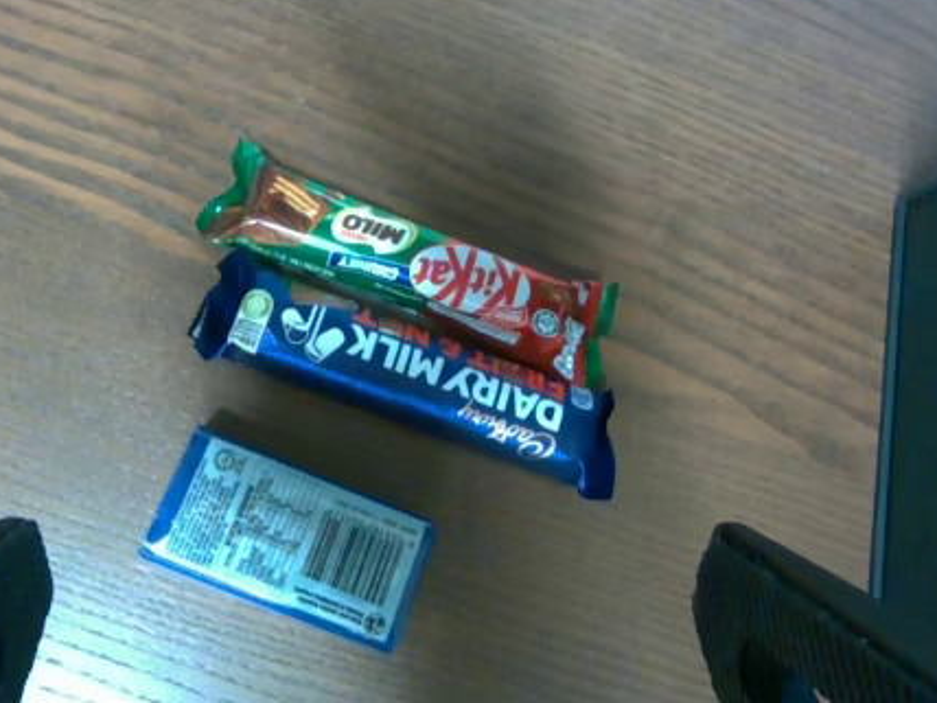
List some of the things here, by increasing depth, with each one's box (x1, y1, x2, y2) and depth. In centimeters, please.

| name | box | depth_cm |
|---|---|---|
| blue chocolate bar | [190, 250, 615, 499] | 22.1 |
| green red chocolate bar | [197, 140, 617, 388] | 23.1 |

